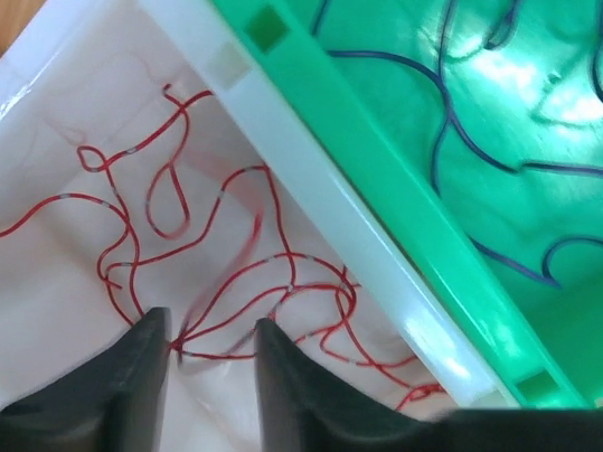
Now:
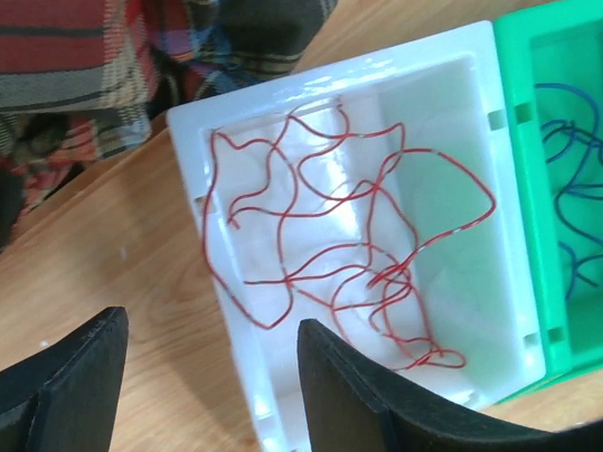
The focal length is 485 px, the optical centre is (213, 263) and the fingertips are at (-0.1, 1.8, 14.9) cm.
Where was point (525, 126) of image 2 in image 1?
[284, 51]
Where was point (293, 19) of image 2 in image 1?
out of view
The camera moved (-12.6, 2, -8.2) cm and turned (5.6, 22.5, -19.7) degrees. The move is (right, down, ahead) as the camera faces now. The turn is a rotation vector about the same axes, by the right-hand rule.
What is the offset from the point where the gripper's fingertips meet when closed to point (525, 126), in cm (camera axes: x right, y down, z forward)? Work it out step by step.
Match in image 1: (284, 51)
Lens distortion: small
Corrected for the turn = (284, 51) rotated by (-5.6, -22.5, 19.7) degrees = (153, 109)
Parallax in x = 153 − 525 = -372 px
Pixels from centre = 153 − 213 = -60 px
Depth = (focal length × move right − pixels from centre × move ahead) ÷ parallax = (485 × (-12.6) − (-60) × (-8.2)) ÷ (-372) = (-6111 − 492) ÷ (-372) = -6603 ÷ (-372) = 17.8 cm
Right of the camera ≈ 11.7 cm
Down from the camera ≈ -5.1 cm
From the fingertips = (right, down, depth) − fingertips = (11.7, -5.1, 17.8) − (-0.1, 1.8, 14.9) = (11.8, -6.9, 2.9) cm
Between the fingers? no
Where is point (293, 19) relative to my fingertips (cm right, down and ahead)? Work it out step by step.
Match in image 1: out of view, so can't triangulate
Depth by eye ≈ 16.8 cm
Right of the camera = (x − centre x) × depth ÷ focal length = (293 − 213) × 16.8 ÷ 485 = 2.8 cm
Down from the camera = (y − centre y) × depth ÷ focal length = (19 − 263) × 16.8 ÷ 485 = -8.5 cm
From the fingertips = (right, down, depth) − fingertips = (2.8, -8.5, 16.8) − (-0.1, 1.8, 14.9) = (2.9, -10.3, 1.9) cm
Between the fingers? no
